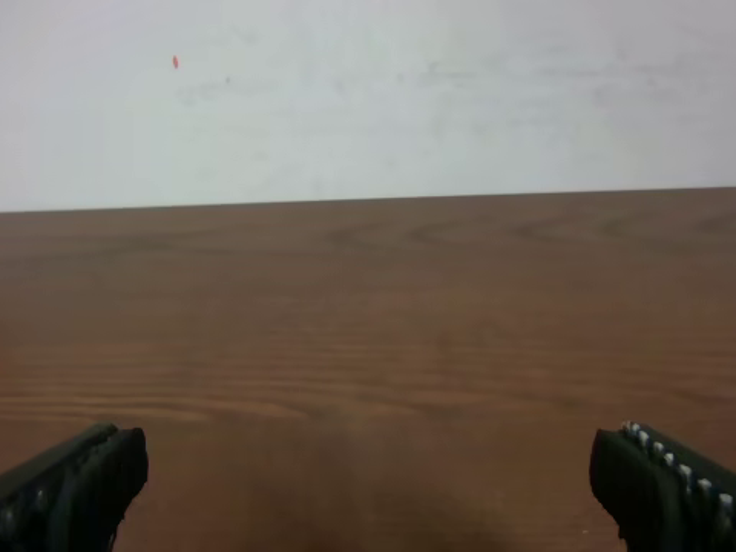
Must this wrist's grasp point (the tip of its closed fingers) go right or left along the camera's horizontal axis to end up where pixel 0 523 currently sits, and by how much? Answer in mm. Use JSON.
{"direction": "left", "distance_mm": 48}

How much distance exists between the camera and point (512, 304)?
1.383 ft

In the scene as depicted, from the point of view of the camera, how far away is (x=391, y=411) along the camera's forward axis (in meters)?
0.32

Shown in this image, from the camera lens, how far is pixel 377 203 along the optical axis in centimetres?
61.5

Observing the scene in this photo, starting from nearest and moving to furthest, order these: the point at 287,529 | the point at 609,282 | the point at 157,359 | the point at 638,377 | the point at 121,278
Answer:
the point at 287,529 → the point at 638,377 → the point at 157,359 → the point at 609,282 → the point at 121,278

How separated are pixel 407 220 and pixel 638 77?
305 mm

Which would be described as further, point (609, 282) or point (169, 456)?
point (609, 282)

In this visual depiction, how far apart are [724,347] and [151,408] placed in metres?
0.41

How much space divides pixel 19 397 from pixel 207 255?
214mm

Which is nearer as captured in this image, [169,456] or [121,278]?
[169,456]

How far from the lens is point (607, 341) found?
0.38 metres

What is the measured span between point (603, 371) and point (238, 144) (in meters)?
0.46

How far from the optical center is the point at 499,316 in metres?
0.41

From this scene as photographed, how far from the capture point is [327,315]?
417 millimetres

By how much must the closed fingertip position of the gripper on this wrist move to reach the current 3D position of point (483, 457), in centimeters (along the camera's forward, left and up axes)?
(19.5, -6.8, -7.2)

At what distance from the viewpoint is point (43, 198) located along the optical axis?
2.047 ft

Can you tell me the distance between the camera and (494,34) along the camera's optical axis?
531 mm

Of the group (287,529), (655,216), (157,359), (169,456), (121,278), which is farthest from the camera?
(655,216)

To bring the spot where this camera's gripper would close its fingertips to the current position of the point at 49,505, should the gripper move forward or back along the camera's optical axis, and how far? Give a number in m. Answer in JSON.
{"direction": "back", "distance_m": 0.021}

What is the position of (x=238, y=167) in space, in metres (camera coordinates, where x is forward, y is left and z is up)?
(0.604, 0.157, 0.131)

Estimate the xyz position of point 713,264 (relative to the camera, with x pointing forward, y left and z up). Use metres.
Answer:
(0.465, -0.328, 0.011)

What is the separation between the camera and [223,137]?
1.923 ft

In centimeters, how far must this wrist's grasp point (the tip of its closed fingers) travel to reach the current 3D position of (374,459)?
21.1

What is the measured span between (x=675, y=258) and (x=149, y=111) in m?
0.58

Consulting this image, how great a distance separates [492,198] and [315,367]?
35.4 centimetres

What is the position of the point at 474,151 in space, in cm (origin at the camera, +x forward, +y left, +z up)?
(59.5, -12.8, 14.9)

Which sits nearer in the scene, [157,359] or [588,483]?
[588,483]
